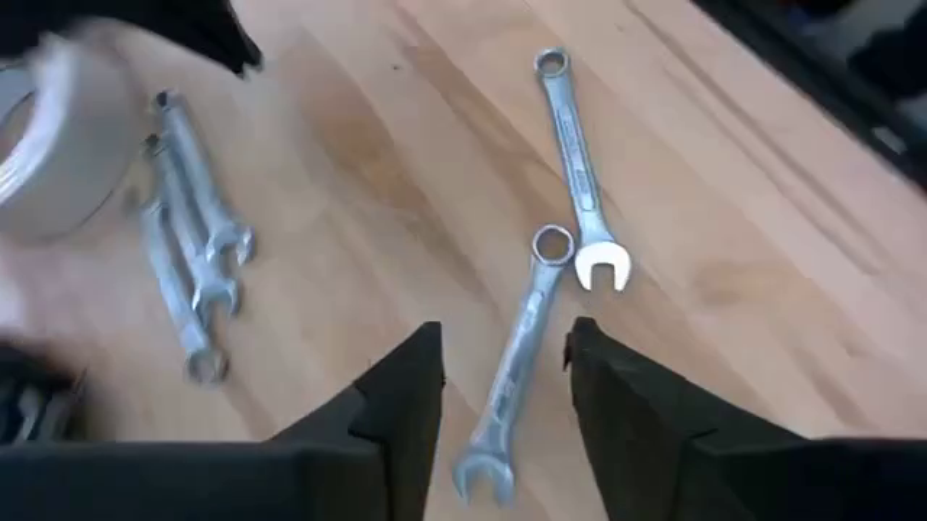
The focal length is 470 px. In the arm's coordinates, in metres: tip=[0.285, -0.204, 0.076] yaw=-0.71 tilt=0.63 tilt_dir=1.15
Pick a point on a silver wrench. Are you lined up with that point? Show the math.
Silver wrench: at (510, 361)
Spot straight below the gripper: (535, 361)
Error right in the picture ≈ -0.011 m
Error up in the picture ≈ 0.000 m
Picture right, in the arm's axes = (cos(yaw), sin(yaw)) = (cos(-0.71), sin(-0.71)) = (0.758, -0.652)
Picture up, in the arm's axes = (-sin(yaw), cos(yaw)) = (0.652, 0.758)
Move = error right × picture right + error up × picture up = -0.011 × (0.758, -0.652) + 0.000 × (0.652, 0.758) = (-0.008, 0.007) m
Goal = tip + move = (0.285, -0.204) + (-0.008, 0.007) = (0.277, -0.197) m
Length of the move = √((-0.008)² + 0.007²) = 0.011 m
Lined up (within 0.02 m)? 0.011 < 0.02, so yes
